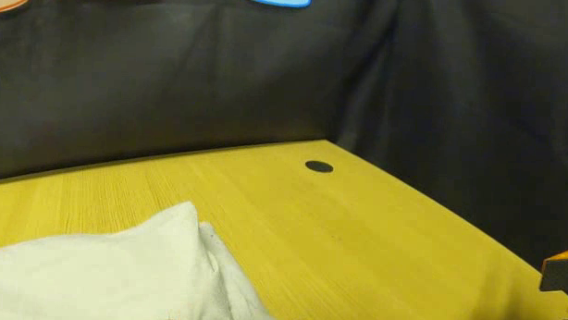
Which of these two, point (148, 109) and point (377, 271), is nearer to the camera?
point (377, 271)

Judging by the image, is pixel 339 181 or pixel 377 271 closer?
pixel 377 271

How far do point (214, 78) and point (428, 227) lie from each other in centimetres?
43.8

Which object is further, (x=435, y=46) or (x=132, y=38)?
(x=435, y=46)

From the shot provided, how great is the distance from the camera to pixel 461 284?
27.9 cm

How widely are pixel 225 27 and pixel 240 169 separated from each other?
283mm

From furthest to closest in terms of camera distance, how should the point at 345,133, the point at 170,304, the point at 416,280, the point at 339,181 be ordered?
the point at 345,133, the point at 339,181, the point at 416,280, the point at 170,304

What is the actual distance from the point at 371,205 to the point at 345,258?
0.150m

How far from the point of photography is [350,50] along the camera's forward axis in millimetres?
627

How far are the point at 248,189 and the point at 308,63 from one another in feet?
1.106

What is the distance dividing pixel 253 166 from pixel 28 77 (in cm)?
40.6

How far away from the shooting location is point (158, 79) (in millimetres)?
432

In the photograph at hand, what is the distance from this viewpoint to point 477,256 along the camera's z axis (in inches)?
13.26

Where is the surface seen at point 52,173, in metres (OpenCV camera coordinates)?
(-0.383, 0.009, 0.386)

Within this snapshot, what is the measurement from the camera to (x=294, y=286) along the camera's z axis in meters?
0.251

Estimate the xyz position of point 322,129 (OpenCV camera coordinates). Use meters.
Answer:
(0.091, -0.084, 0.692)

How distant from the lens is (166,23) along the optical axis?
39.6 cm

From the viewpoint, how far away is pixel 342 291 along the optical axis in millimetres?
252

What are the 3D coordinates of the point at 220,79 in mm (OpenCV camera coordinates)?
(-106, -165, 498)

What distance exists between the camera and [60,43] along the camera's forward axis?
305 millimetres

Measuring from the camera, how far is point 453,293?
26.3 cm

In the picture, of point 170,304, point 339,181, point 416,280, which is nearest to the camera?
point 170,304

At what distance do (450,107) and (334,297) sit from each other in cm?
58.2
